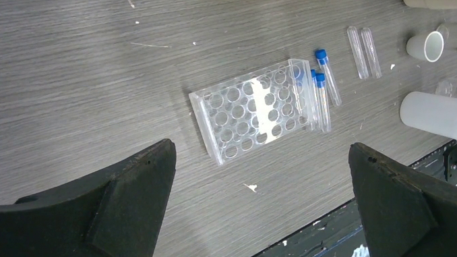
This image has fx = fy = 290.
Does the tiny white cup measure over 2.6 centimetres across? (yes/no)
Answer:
Yes.
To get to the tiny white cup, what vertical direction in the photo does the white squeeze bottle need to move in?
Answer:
Up.
